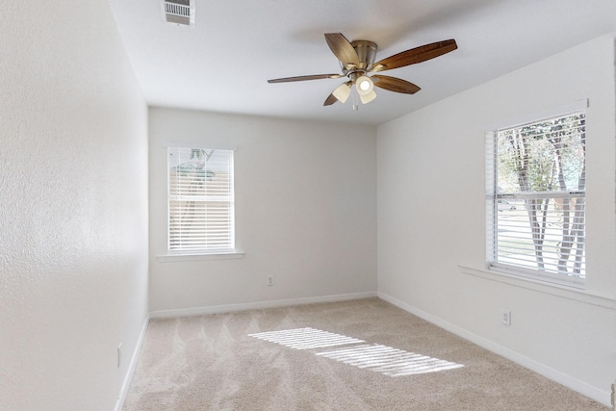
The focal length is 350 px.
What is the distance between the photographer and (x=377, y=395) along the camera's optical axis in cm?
237

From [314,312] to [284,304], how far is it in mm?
459

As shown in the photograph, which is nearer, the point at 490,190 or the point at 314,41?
the point at 314,41

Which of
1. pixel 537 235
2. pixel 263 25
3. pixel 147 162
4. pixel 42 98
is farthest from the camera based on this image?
pixel 147 162

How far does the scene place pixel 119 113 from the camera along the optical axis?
2273 millimetres

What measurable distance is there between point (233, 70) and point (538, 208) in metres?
2.72

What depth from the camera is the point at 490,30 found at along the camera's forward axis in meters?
2.21

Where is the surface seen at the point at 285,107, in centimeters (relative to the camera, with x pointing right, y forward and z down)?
(-26, 391, -111)

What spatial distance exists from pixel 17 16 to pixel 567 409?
3303 mm

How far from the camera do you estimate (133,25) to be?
2.15m

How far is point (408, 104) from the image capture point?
382 centimetres

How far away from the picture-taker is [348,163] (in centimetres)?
477

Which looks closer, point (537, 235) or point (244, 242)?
point (537, 235)

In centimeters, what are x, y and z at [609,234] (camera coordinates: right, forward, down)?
(196, 225, 19)

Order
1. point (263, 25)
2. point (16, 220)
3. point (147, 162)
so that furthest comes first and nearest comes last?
point (147, 162) → point (263, 25) → point (16, 220)

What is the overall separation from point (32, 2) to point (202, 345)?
9.53ft

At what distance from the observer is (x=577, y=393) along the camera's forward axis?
2393mm

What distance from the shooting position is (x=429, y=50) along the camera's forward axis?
2.00 m

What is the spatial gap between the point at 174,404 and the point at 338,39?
2.48 meters

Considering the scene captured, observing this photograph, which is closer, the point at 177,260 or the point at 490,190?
the point at 490,190

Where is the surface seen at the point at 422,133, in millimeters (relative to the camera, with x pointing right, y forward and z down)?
(1325, 4008, -839)

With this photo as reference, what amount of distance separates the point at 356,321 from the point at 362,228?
1.42 m

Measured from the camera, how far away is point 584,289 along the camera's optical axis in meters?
2.40
